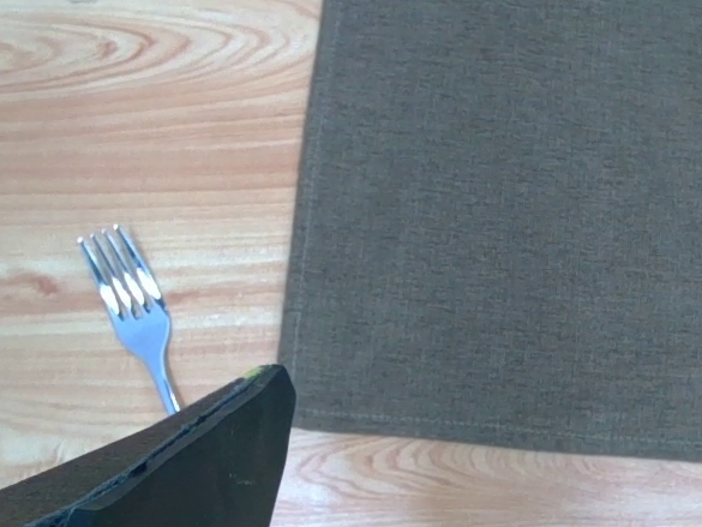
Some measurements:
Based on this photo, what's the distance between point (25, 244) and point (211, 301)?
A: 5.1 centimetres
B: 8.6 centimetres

B

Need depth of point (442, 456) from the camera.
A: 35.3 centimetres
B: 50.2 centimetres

A

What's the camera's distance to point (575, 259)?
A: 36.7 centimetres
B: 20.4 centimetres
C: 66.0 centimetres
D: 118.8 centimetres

A

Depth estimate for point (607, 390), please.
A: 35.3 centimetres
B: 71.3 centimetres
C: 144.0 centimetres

A

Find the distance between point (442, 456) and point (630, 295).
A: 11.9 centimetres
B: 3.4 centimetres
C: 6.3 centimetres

A

